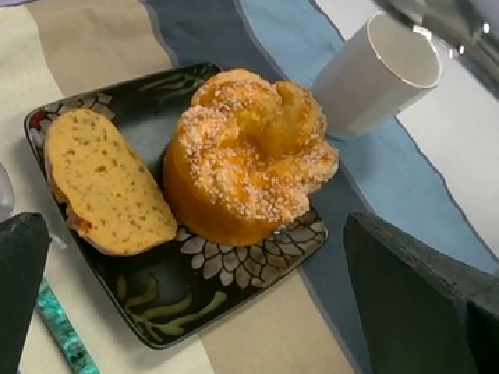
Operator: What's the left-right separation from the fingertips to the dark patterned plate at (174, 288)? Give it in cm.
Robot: From here, 2.2 centimeters to the left.
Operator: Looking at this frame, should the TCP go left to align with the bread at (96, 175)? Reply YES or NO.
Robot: YES
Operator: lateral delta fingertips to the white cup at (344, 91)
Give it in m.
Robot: Best guess: 0.123 meters to the right.
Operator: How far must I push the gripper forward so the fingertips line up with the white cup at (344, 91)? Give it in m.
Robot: It's 0.274 meters.
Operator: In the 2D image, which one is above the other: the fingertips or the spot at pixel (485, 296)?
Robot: In the 2D image, the fingertips are above the spot at pixel (485, 296).
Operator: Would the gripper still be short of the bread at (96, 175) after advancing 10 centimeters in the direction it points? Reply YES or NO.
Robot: YES
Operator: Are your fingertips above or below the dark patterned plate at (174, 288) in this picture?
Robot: In the picture, the fingertips are above the dark patterned plate at (174, 288).
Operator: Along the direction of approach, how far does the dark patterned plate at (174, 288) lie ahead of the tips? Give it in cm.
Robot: 9.3 centimeters or so.
